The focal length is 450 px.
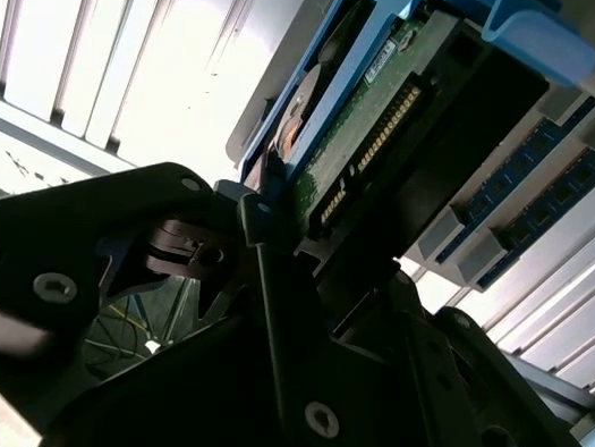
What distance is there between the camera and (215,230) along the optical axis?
0.355 ft

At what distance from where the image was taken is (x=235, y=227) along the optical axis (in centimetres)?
11.5

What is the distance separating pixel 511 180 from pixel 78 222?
26.0cm

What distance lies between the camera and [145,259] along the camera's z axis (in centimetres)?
10.4

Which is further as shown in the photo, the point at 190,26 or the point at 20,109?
the point at 20,109

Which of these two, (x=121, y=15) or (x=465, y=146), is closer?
(x=465, y=146)

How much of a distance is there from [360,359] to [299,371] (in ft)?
0.062

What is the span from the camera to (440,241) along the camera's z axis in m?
0.299

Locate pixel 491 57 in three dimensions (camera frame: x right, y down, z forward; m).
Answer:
(0.040, -0.034, 0.095)

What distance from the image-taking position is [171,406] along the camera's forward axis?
64mm

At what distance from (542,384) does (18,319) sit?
17.40 inches

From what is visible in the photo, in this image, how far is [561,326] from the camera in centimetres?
36.7

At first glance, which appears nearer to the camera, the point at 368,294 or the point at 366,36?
the point at 368,294

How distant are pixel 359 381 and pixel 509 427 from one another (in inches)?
1.83

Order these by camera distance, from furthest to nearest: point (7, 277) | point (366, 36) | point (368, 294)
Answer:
1. point (366, 36)
2. point (368, 294)
3. point (7, 277)

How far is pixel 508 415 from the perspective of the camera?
105 millimetres

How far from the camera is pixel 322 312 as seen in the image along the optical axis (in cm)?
9.0

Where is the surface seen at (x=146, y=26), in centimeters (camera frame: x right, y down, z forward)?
(-9.0, -11.7, 26.3)

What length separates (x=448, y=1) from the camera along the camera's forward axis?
114mm

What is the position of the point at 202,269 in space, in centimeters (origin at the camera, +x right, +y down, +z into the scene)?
(-2.4, 1.1, 11.1)

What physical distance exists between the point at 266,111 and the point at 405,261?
0.152 metres

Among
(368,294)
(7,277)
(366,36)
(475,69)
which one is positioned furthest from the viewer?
(366,36)
